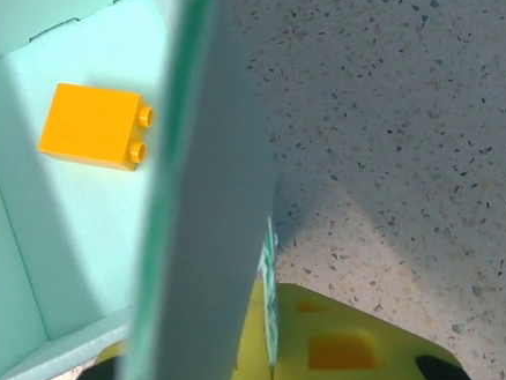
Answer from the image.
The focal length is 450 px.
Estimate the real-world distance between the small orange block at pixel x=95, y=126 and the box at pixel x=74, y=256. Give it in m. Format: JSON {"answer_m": 0.058}
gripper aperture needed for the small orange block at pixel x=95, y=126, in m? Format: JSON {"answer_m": 0.043}
